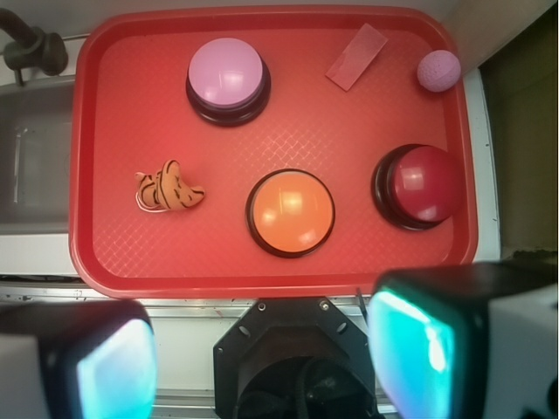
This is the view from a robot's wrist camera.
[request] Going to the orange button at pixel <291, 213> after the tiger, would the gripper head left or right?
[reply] Right.
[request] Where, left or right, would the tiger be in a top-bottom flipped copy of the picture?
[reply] Left.
